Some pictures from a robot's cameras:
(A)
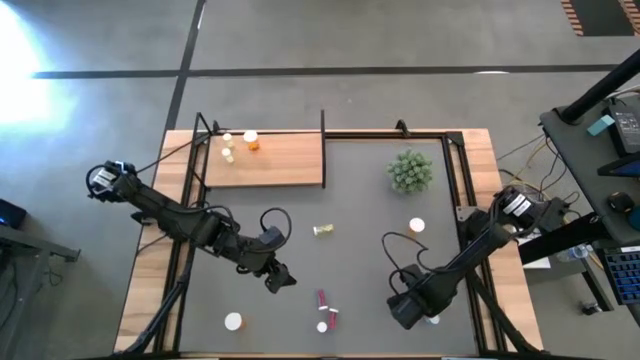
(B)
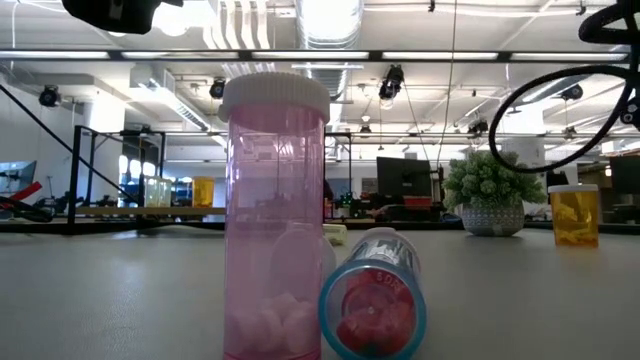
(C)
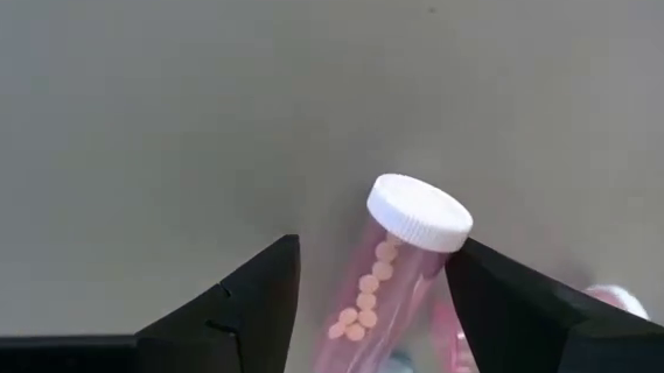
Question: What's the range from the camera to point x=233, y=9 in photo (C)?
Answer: 9.1 cm

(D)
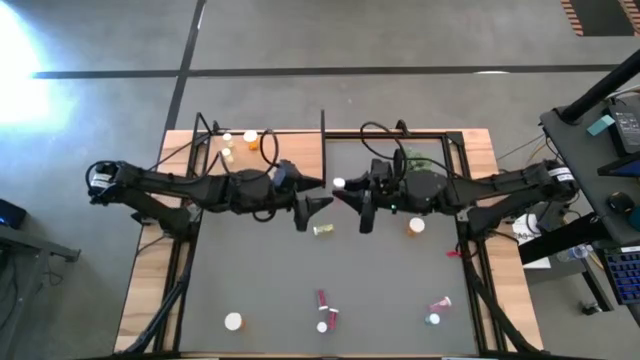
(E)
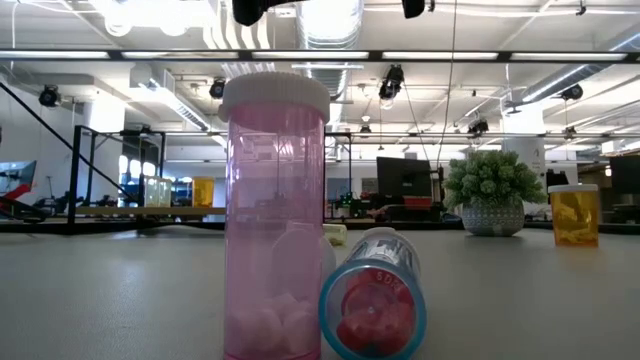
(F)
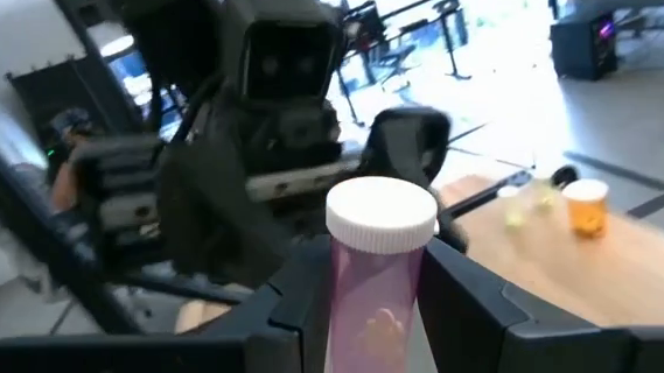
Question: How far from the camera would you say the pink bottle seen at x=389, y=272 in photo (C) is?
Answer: 10.0 cm

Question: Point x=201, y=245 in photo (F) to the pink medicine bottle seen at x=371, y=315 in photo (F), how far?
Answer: 9.3 cm

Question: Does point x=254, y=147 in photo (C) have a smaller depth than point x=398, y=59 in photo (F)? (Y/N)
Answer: Y

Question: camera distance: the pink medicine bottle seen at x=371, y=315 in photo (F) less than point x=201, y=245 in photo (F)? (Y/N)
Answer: Y

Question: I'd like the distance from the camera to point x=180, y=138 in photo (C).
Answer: 10.4 cm

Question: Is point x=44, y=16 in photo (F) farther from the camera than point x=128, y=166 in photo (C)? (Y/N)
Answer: Y

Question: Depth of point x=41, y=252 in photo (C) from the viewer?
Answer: 11.7 cm

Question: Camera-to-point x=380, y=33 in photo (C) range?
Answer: 9.4 cm

